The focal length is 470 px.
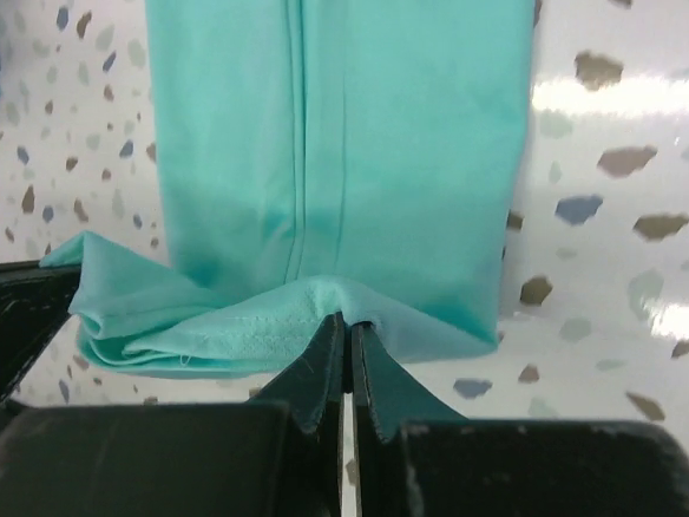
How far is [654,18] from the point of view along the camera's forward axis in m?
0.179

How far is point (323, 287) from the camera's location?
0.483 feet

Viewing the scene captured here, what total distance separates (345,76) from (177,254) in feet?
0.515

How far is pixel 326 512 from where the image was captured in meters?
0.064

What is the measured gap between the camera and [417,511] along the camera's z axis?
1.16 inches

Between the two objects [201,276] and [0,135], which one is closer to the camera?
[201,276]

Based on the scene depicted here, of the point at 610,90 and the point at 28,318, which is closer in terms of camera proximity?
the point at 610,90

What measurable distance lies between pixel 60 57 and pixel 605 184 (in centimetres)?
36.0

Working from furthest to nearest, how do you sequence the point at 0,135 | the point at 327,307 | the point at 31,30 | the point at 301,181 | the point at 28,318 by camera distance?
the point at 0,135 > the point at 31,30 > the point at 301,181 > the point at 28,318 > the point at 327,307

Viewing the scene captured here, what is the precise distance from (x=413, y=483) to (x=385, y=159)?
0.218 m

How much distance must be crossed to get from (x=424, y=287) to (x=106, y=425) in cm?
20.7

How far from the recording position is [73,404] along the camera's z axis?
400 mm

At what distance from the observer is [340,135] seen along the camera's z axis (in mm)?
246

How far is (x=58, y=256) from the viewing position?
8.83 inches

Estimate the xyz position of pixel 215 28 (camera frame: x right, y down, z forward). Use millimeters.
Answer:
(-74, -132, 271)

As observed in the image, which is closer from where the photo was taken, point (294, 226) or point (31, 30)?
point (294, 226)

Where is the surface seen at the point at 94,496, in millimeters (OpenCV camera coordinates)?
(-16, 15, 30)

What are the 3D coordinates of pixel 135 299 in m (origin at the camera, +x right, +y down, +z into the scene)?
(-0.088, 0.017, 0.196)

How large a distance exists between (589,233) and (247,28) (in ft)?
0.683

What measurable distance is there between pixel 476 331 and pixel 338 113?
0.431 feet

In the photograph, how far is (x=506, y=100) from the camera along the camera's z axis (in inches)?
8.17

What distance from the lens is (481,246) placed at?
0.219m

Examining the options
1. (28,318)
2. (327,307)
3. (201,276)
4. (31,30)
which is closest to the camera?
(327,307)
